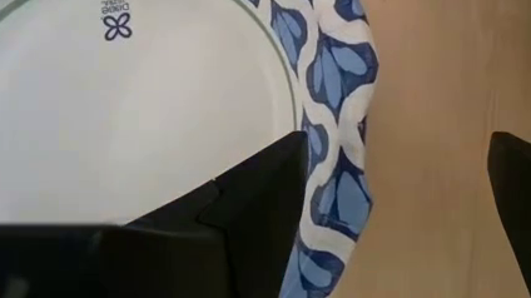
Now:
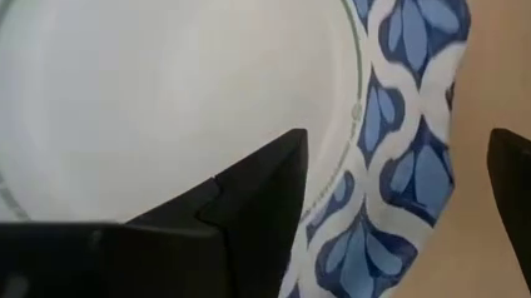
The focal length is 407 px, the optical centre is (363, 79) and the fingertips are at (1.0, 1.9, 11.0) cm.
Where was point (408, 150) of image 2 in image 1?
[332, 177]
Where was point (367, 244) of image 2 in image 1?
[300, 261]
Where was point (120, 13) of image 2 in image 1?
[70, 71]
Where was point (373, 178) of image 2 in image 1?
[306, 203]
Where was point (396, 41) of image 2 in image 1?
[319, 84]
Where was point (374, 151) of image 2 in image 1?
[305, 181]
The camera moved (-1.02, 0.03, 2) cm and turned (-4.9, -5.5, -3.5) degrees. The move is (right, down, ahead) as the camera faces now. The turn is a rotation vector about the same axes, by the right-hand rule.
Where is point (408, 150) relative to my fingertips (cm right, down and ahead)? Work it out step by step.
In image 1: (332, 177)
Lens distortion: small
With the camera's turn undone = (332, 177) rotated by (4.9, 5.5, 3.5) degrees = (367, 140)
Parallax in x = 367 - 408 = -41 px
Pixels from centre = 367 - 363 = 4 px
Depth = (focal length · move right - pixels from centre · move ahead) / parallax = (407 · (-1.02) - 4 · 2) / (-41) = (-415.14 - 8) / (-41) = -423.14 / (-41) = 10.3 cm
Right of the camera = (x - centre x) · depth / focal length = (408 - 363) · 10.3 / 407 = 1.1 cm
Down from the camera = (y - centre y) · depth / focal length = (150 - 79) · 10.3 / 407 = 1.8 cm
Offset = (right, down, depth) - fingertips = (1.1, 1.8, 10.3) - (1.0, 1.9, 11.0) = (0.1, -0.1, -0.7) cm
Between the fingers? yes
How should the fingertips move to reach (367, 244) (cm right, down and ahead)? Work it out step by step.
In image 1: (300, 261)
Lens distortion: small
With the camera's turn undone = (300, 261) rotated by (4.9, 5.5, 3.5) degrees = (332, 216)
Parallax in x = 332 - 367 = -35 px
Pixels from centre = 332 - 363 = -31 px
Depth = (focal length · move right - pixels from centre · move ahead) / parallax = (407 · (-1.02) - (-31) · 2) / (-35) = (-415.14 - (-62)) / (-35) = -353.14 / (-35) = 10.1 cm
Right of the camera = (x - centre x) · depth / focal length = (367 - 363) · 10.1 / 407 = 0.1 cm
Down from the camera = (y - centre y) · depth / focal length = (244 - 79) · 10.1 / 407 = 4.1 cm
Offset = (right, down, depth) - fingertips = (0.1, 4.1, 10.1) - (1.0, 1.9, 11.0) = (-0.9, 2.2, -0.9) cm
Between the fingers? maybe
